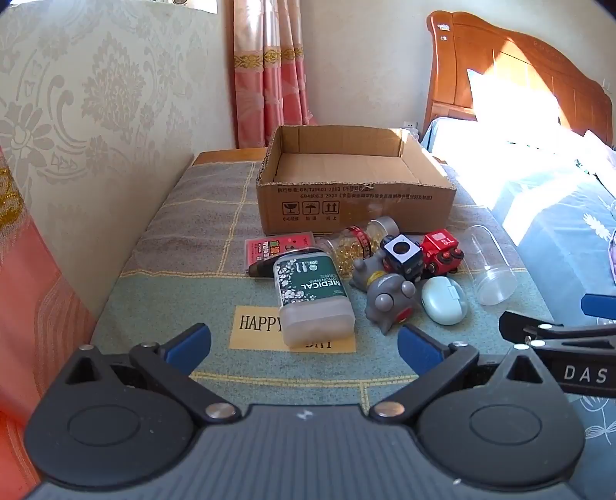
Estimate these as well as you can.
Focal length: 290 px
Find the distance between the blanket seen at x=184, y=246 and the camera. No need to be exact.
357 millimetres
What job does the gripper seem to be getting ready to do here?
Putting items into a box
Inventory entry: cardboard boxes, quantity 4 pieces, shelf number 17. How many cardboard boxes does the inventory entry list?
The entry lists 4 pieces.
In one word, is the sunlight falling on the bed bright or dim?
Bright
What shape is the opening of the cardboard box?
The opening of the cardboard box is rectangular.
